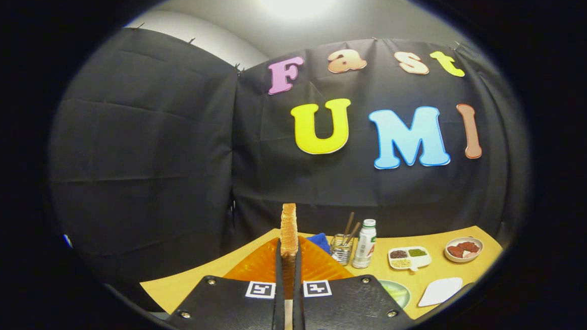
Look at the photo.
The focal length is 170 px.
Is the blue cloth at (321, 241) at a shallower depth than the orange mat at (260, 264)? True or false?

False.

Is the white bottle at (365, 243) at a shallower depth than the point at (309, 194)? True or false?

True.

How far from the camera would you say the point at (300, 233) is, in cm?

79.2 cm.

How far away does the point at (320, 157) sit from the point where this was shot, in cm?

79.8 cm.

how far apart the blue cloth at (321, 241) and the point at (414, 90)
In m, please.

0.903 m.

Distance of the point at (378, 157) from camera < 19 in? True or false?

False.

